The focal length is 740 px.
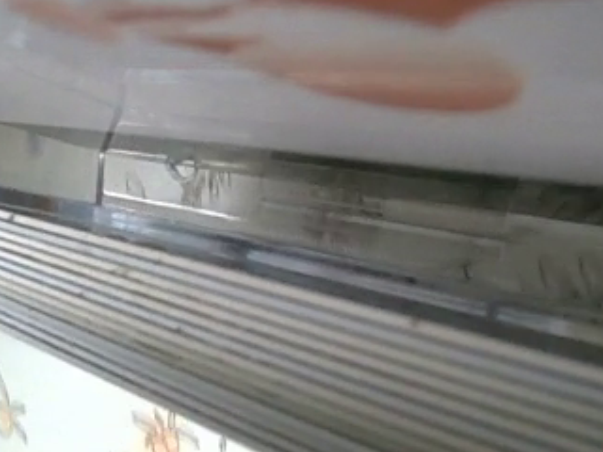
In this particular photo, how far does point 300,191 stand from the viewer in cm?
11.4

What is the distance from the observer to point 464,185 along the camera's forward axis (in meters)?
0.10

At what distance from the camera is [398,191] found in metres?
0.10

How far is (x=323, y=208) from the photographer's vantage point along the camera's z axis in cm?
11.0

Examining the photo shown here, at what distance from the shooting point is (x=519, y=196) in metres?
0.09

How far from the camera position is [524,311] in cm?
9.2
